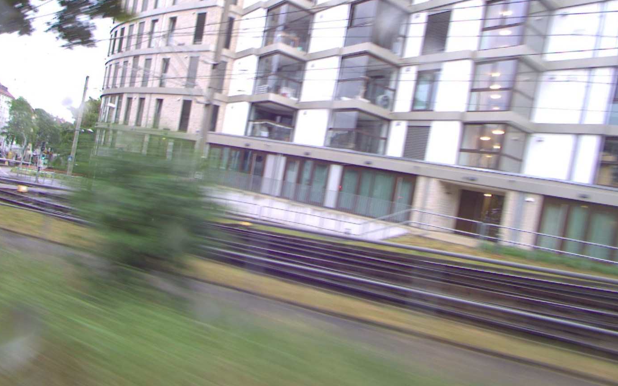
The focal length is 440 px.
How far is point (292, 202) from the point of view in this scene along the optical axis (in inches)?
876

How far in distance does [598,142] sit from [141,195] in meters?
21.8

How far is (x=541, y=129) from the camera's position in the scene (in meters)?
21.5

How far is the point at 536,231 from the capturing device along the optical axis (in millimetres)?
19780

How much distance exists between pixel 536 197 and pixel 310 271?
14.4 metres

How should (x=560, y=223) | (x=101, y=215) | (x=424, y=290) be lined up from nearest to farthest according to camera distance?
(x=101, y=215), (x=424, y=290), (x=560, y=223)

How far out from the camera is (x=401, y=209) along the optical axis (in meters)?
20.1

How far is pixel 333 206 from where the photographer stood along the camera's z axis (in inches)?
841

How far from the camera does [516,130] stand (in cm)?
2257

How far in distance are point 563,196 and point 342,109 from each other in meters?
11.1

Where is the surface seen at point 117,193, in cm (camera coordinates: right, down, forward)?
(-132, 1, 297)

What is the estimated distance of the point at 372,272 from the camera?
10.3 metres

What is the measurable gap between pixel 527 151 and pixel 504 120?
2.41 meters

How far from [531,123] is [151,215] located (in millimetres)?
21972

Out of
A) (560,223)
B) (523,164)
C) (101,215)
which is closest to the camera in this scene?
(101,215)

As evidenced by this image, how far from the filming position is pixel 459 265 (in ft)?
45.7

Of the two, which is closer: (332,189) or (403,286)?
(403,286)

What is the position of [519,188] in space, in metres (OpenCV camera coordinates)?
(9.17, -0.18, 20.12)

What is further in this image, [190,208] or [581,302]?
[581,302]

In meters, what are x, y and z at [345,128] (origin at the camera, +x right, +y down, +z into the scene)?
(1.90, -3.36, 24.06)

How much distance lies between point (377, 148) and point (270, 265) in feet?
62.5

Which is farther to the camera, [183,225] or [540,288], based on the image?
[540,288]

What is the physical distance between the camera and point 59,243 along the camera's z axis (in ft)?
22.4
